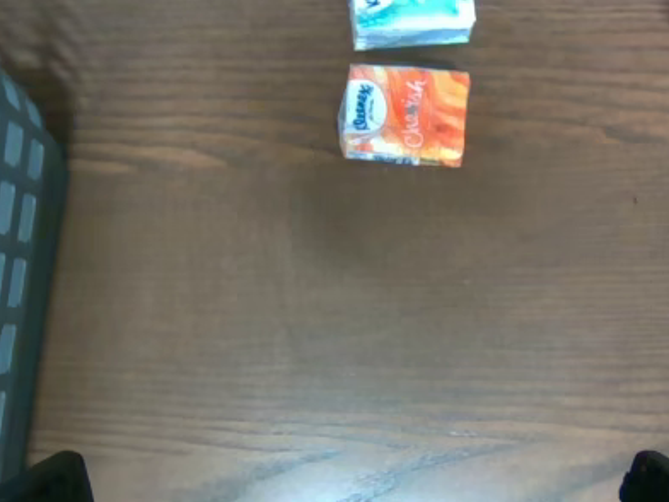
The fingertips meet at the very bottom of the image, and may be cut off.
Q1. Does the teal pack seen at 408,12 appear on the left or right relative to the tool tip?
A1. Pretty sure it's right.

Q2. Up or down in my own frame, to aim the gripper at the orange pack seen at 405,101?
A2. Move up.

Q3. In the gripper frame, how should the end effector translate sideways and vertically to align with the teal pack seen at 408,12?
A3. It's 3.5cm to the right and 7.5cm up in the gripper's frame.

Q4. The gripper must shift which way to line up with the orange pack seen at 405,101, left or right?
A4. For the orange pack seen at 405,101, it's right.

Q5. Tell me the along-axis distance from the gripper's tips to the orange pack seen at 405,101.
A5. The orange pack seen at 405,101: 27.3cm.

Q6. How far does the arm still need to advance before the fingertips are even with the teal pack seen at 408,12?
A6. That'd be 30.1cm.

